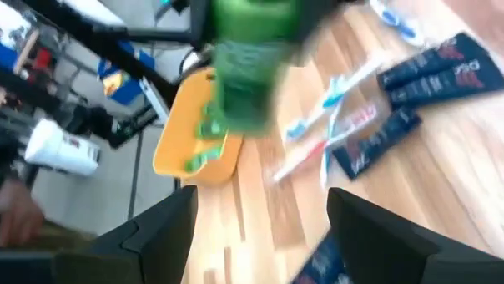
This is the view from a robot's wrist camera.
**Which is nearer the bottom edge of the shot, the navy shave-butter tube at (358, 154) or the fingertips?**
the fingertips

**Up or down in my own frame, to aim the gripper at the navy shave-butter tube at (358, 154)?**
down

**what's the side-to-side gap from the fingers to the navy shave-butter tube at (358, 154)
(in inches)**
right: 5.2 in

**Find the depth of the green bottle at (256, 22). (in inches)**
4.3 in

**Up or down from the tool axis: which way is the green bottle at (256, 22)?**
up

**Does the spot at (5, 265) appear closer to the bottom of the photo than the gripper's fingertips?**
yes

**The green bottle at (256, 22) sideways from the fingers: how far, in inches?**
left: 0.1 in

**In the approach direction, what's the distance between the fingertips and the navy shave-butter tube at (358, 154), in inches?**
8.0 in

